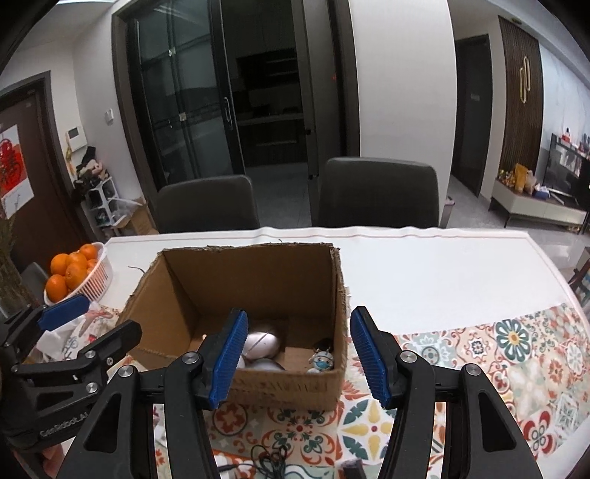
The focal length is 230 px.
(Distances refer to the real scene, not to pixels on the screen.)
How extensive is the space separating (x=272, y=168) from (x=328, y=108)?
199.4cm

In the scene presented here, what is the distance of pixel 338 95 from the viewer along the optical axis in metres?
1.178

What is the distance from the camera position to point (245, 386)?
17.0cm

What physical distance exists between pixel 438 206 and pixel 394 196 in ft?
0.494

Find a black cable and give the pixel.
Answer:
(270, 458)

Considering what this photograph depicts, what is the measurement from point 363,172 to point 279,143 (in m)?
2.661

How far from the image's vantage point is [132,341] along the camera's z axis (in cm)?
11.2

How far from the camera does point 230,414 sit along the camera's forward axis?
227 mm

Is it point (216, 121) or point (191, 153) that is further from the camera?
point (191, 153)

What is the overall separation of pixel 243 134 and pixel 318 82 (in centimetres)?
210.6

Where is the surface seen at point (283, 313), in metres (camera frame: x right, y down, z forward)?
(-0.017, 0.109, 0.331)

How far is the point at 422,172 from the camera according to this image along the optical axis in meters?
0.610

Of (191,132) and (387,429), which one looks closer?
(387,429)

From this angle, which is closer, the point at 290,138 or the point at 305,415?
the point at 305,415

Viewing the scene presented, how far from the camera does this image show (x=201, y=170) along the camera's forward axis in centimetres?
149.3

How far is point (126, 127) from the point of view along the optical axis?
1.188 meters

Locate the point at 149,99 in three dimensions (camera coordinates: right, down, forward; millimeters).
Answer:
(-1012, -993, 1169)

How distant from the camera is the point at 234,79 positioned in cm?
263.2
